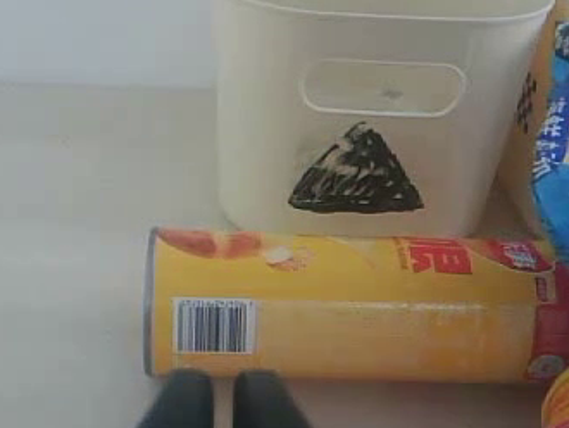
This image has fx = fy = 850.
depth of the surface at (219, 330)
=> Approx. 33.0 cm
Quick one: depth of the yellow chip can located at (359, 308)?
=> Approx. 34.0 cm
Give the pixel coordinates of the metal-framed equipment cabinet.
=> Not in frame
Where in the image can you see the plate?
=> No plate in view
